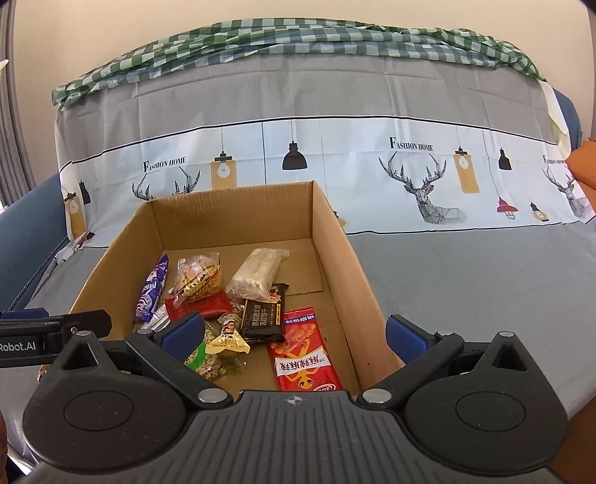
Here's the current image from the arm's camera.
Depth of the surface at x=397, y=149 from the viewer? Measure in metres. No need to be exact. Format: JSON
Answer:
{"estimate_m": 0.62}
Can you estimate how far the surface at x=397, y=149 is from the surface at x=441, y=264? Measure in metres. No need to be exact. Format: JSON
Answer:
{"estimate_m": 0.33}
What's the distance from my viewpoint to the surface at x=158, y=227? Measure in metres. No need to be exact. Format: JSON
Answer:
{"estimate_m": 0.44}
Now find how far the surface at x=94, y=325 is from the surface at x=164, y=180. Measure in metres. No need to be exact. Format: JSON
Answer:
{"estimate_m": 0.55}
